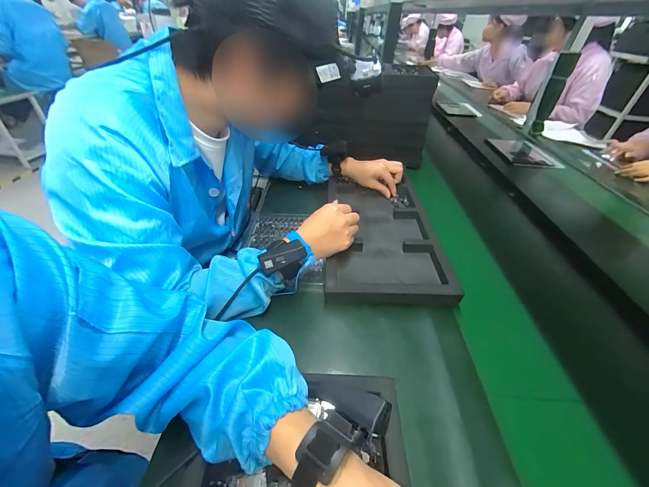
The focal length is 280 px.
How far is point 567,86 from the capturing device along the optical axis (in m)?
1.520

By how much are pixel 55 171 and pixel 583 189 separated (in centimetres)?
128.3

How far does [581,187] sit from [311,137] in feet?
2.903

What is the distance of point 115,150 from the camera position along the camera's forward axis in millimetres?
334

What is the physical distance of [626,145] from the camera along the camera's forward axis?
1.062 meters

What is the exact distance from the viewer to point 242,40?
14.24 inches

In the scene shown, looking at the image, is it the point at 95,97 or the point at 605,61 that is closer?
the point at 95,97

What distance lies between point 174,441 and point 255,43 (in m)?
0.495

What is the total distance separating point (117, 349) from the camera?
244 mm

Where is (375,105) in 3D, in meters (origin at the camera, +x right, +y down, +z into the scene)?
(0.147, -0.399, 0.808)

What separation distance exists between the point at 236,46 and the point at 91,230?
11.83 inches

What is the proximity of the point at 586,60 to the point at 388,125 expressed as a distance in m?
1.431

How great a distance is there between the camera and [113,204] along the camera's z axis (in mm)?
346

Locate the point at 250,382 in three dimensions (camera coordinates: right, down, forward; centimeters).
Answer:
(-6.9, 12.9, 26.1)

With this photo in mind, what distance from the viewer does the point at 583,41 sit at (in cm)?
104.6

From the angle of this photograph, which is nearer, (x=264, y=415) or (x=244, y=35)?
(x=264, y=415)

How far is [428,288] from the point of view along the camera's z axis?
0.456 metres

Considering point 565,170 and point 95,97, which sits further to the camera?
point 565,170

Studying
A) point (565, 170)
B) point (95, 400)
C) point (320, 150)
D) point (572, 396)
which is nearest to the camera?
point (95, 400)

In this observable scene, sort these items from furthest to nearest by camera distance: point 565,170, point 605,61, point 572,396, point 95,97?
point 605,61 → point 565,170 → point 572,396 → point 95,97

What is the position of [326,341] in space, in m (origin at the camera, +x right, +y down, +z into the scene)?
(0.003, 0.147, 0.421)

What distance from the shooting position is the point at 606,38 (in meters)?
1.415

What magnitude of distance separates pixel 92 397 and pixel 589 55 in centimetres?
224.3
